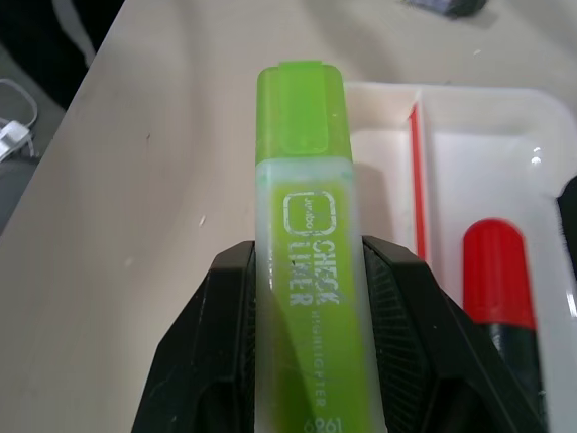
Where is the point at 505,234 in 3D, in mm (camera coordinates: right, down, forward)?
(64, 5, 119)

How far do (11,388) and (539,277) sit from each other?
0.161 meters

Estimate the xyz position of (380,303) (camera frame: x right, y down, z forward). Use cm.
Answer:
(1.8, 1.7, 7.8)

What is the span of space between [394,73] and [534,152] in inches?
2.32

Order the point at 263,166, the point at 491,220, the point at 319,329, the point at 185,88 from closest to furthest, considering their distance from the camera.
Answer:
the point at 319,329, the point at 263,166, the point at 491,220, the point at 185,88

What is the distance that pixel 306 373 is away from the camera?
0.245ft

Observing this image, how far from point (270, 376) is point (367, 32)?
0.499 feet

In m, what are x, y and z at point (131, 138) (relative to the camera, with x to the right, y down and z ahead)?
(-0.061, -0.030, 0.151)

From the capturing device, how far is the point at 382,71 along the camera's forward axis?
0.161 metres

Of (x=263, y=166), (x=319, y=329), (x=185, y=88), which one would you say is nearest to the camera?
(x=319, y=329)

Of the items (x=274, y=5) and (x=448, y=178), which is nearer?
(x=448, y=178)

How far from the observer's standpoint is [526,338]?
10.4cm

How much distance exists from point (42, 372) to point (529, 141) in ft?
0.577

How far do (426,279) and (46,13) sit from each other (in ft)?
3.268

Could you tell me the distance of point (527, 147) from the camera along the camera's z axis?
0.143m

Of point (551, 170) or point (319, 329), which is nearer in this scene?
point (319, 329)

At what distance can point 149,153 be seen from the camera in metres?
0.148

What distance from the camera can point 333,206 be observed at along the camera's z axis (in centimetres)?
9.0

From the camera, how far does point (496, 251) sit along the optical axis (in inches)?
4.58

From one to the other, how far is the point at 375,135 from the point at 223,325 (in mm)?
104

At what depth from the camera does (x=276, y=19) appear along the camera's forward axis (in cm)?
17.9

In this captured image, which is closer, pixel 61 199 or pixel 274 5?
pixel 61 199

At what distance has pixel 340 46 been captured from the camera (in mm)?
169
